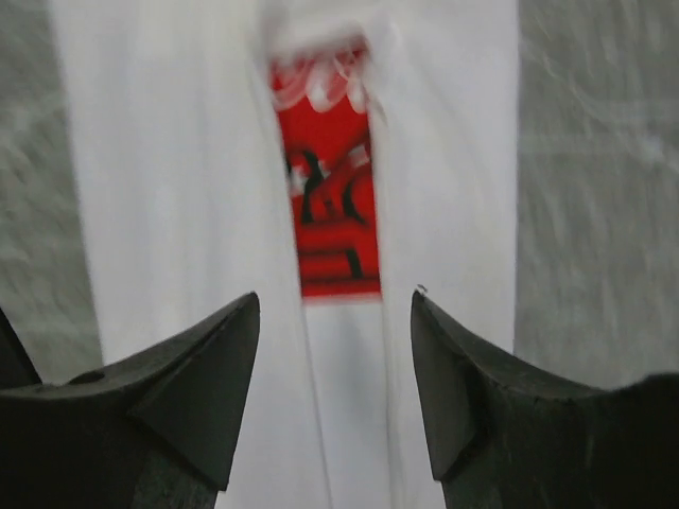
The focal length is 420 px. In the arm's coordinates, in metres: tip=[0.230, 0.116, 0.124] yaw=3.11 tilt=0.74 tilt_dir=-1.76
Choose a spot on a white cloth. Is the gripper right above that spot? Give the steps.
White cloth: at (187, 223)
Where the gripper would land: (315, 254)
Offset right in the image: about -0.077 m
Offset up in the image: about 0.021 m
Image right, in the arm's axes = (cos(yaw), sin(yaw)) = (cos(3.11), sin(3.11)) = (-1.000, 0.032)
Image up, in the arm's axes = (-sin(yaw), cos(yaw)) = (-0.032, -1.000)
Move = offset right * image right + offset up * image up = -0.077 * (-1.000, 0.032) + 0.021 * (-0.032, -1.000) = (0.076, -0.023) m
Target = tip + move = (0.230, 0.116) + (0.076, -0.023) = (0.306, 0.093) m
Distance to move = sqrt(0.076^2 + (-0.023)^2) = 0.079 m
Lined up (within 0.02 m)? 0.079 >= 0.02, so no
